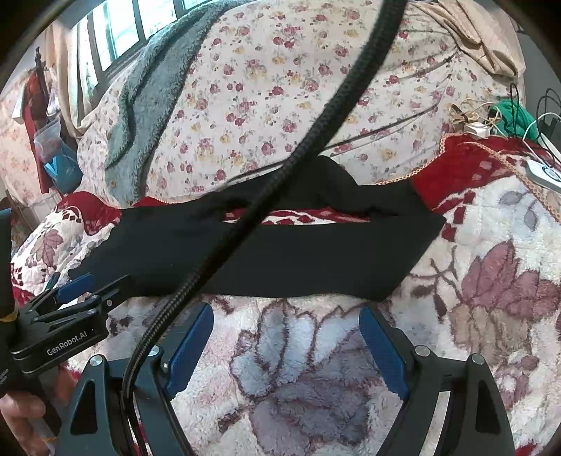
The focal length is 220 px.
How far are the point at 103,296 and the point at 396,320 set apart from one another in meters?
0.238

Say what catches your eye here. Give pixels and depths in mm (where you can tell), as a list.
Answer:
- thick black cable (316, 140)
- charger (482, 128)
- pants (316, 263): 212 mm

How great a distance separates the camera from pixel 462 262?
0.192m

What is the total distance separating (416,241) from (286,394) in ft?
0.651

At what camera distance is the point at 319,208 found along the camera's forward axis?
0.332m

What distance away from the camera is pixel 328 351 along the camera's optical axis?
14.9 centimetres

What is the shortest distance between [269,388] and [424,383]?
115 mm

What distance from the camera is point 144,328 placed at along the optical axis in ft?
0.591

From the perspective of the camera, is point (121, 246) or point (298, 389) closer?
point (298, 389)

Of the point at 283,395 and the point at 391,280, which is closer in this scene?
the point at 283,395

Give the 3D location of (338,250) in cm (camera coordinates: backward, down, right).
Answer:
(-21.7, 0.3, 5.8)

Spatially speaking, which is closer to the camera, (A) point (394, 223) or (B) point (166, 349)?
(B) point (166, 349)

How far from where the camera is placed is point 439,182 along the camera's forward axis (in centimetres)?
26.5

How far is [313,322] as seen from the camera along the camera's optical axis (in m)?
0.175

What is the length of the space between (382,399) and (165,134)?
650 millimetres

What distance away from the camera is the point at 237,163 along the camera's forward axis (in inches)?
16.20

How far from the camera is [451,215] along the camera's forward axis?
9.14 inches

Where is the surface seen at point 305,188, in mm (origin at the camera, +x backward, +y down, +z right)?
(-337, -96, 38)
